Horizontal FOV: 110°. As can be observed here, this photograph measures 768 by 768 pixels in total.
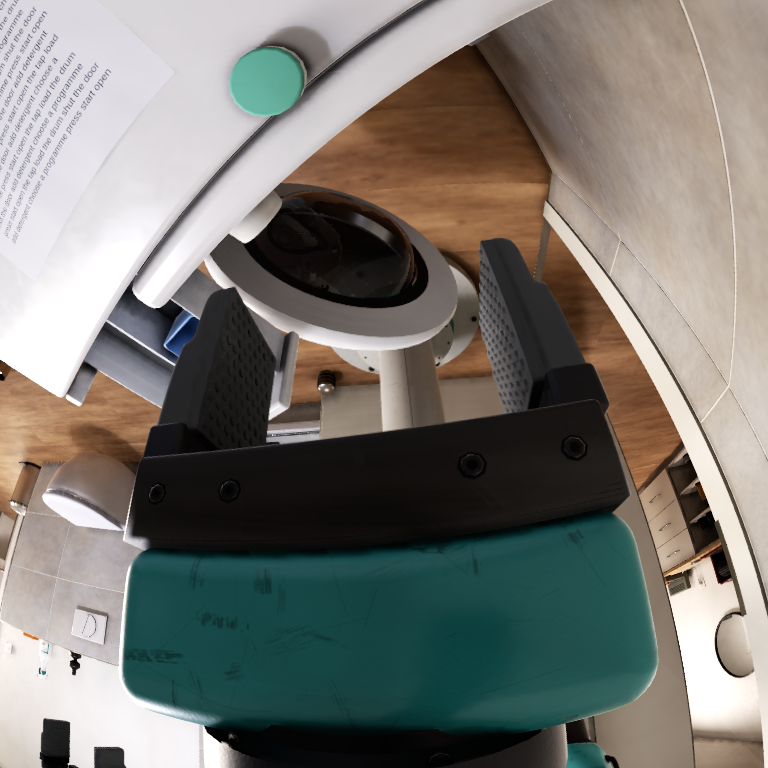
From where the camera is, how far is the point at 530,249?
1.171m

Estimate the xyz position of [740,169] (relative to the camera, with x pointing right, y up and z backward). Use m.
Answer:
(0.280, 0.168, -0.191)

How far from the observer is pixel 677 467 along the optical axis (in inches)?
94.68

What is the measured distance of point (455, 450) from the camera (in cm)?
6.5

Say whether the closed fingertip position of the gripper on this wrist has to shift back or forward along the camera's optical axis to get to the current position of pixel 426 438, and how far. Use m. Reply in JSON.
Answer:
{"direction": "back", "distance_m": 0.061}

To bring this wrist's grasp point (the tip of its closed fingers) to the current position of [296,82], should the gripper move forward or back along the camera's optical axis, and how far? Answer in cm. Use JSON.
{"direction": "forward", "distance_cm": 2.2}

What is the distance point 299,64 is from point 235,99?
0.119 ft

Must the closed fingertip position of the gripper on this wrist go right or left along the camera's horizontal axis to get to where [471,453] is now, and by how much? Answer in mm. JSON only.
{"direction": "right", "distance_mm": 21}

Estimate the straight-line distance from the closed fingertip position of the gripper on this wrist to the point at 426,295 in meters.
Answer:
0.535

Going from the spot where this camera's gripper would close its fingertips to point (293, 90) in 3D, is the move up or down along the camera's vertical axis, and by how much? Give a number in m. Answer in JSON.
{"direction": "up", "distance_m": 0.116}

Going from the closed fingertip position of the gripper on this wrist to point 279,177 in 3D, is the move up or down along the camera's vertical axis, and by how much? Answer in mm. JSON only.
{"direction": "up", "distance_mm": 97}

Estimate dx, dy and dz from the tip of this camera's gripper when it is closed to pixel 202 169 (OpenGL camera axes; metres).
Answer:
(-0.100, 0.100, -0.065)

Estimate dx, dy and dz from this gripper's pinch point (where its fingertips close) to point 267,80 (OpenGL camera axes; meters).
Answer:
(-0.050, 0.120, -0.019)

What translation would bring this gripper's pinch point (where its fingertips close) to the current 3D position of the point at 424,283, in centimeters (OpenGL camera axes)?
(7.6, 14.6, -53.9)

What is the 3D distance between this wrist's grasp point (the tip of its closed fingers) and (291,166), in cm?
13.6

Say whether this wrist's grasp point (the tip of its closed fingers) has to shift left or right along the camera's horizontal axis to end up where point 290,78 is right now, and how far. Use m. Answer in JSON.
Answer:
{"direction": "left", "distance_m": 0.038}

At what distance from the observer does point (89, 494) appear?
154.1cm

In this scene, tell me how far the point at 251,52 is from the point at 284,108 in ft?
0.115

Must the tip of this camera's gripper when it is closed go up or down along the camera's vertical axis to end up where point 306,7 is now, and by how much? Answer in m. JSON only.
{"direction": "up", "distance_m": 0.157}

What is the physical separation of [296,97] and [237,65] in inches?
1.38
